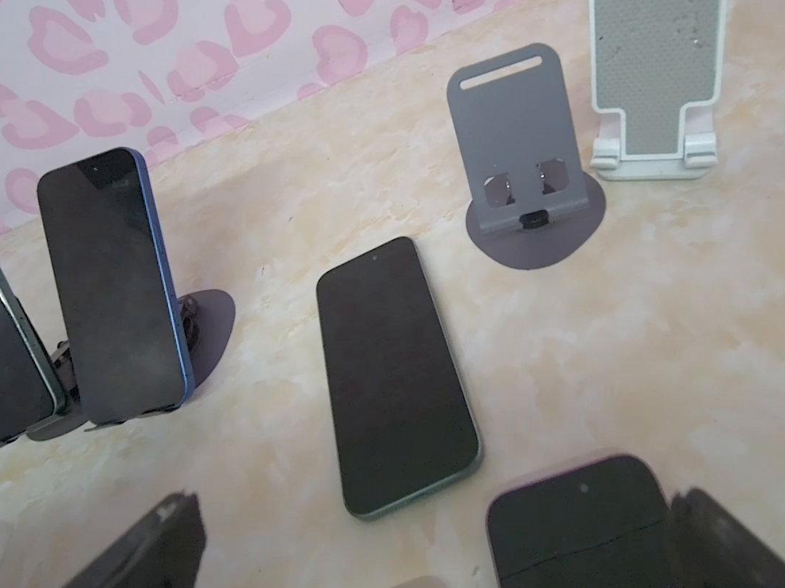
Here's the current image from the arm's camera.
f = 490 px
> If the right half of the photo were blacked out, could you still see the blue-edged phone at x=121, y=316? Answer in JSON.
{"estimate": "yes"}
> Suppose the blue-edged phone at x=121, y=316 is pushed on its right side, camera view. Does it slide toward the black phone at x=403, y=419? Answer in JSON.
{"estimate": "no"}
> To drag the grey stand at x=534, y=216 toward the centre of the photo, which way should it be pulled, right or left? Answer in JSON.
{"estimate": "left"}
